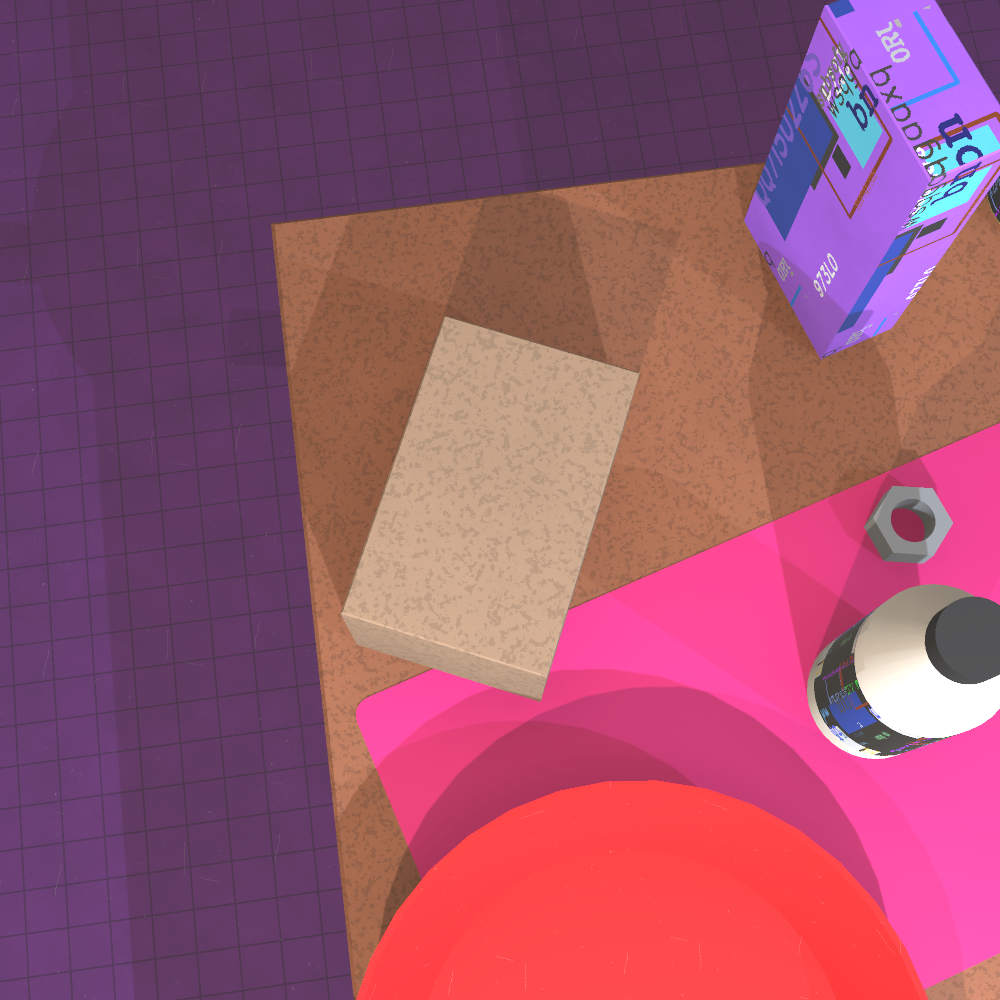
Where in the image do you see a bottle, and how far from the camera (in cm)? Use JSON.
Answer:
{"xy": [909, 673], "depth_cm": 53.5}

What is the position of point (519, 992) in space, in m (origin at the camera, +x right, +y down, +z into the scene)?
(0.008, 0.212, 0.614)

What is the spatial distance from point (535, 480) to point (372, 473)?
4.36 inches

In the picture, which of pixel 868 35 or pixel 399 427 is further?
pixel 399 427

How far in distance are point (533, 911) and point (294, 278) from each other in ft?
1.060

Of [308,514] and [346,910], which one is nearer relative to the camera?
[346,910]

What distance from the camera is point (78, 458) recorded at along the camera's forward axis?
1.487 metres

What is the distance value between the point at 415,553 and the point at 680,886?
0.622ft

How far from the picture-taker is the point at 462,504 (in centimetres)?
59.8

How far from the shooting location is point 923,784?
643 millimetres

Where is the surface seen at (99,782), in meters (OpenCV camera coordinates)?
(-0.392, 0.277, 1.399)

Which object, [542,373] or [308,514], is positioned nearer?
[542,373]

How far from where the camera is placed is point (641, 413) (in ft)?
2.264

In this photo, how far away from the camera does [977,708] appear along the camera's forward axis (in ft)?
1.765

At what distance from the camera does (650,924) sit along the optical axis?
62.2 centimetres

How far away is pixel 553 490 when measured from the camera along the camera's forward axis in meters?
0.600

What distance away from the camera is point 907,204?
0.547 metres

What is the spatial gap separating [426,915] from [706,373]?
0.287m
